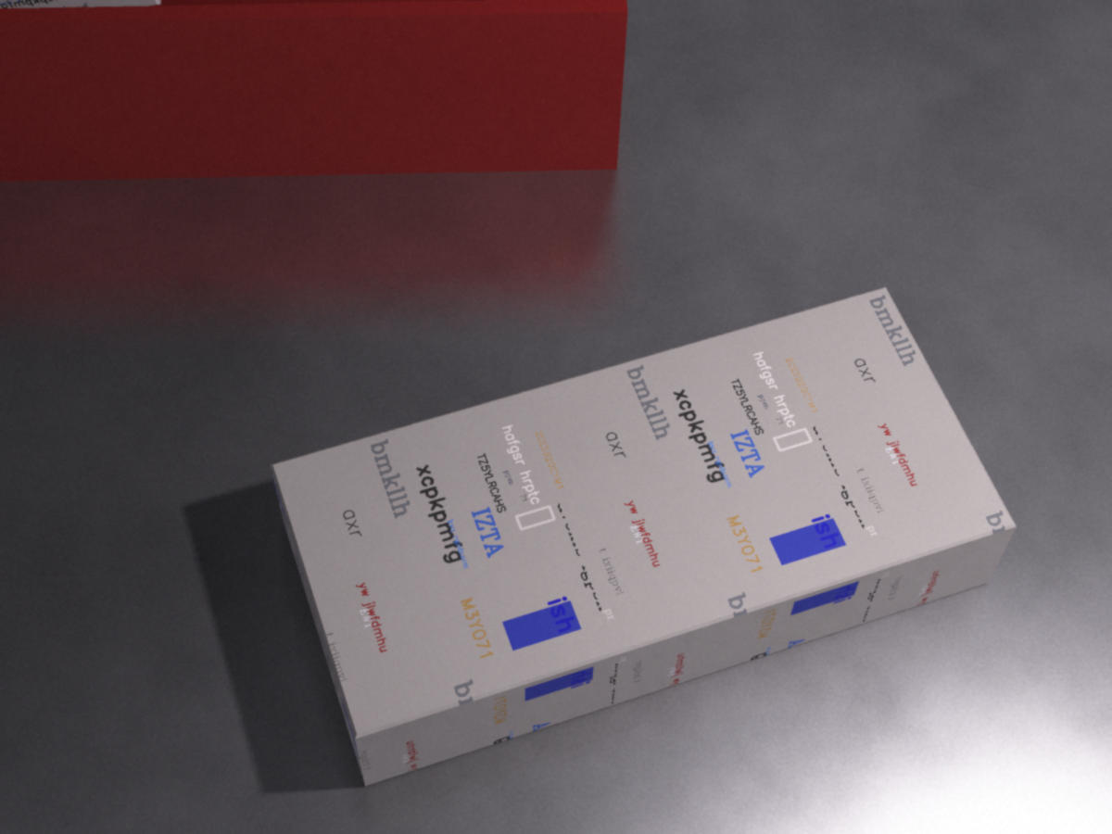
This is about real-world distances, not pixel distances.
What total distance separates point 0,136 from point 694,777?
0.303m

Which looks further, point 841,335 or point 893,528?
point 841,335

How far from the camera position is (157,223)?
23.41 inches

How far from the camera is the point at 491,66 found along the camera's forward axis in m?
0.564

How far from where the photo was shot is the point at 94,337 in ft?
1.872

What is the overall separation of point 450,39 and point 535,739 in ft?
0.702

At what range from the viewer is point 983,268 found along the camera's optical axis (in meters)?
0.590

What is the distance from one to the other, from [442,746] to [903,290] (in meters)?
0.217

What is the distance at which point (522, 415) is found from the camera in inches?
20.27

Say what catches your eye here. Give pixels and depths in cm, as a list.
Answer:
- box [634, 529]: 49.6 cm

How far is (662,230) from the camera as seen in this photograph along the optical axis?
596mm

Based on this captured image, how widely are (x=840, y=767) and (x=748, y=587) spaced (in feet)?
0.194

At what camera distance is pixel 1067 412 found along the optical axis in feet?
1.842

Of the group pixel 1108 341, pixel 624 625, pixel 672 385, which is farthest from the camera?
pixel 1108 341

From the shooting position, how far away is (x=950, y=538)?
19.53 inches

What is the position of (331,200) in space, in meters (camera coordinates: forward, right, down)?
(0.601, -0.075, -0.072)

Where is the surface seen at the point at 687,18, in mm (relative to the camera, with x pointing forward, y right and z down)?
(646, 47, -144)

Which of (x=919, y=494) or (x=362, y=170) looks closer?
(x=919, y=494)
